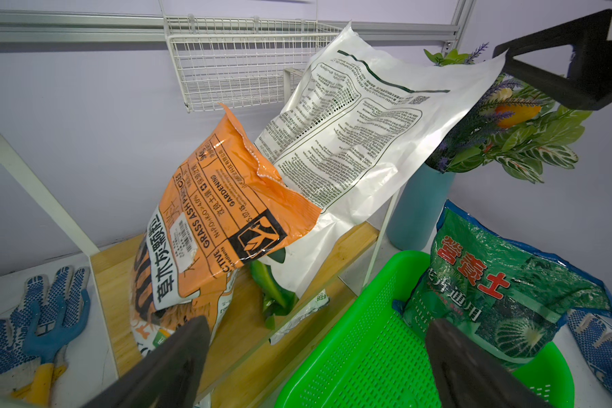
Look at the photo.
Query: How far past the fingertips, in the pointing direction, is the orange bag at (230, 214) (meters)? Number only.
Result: 0.076
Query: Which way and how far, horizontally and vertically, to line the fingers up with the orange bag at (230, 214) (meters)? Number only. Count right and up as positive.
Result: (-0.064, 0.008)
